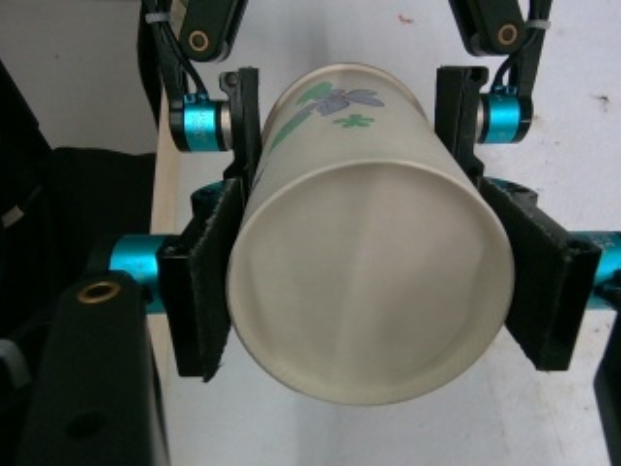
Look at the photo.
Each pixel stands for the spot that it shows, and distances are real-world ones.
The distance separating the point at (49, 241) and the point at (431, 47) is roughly 11.6 inches.
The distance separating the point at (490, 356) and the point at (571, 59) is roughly 8.2 inches.
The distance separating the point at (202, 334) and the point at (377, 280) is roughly 1.3 inches.
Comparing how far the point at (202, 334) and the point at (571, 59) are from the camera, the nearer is the point at (202, 334).
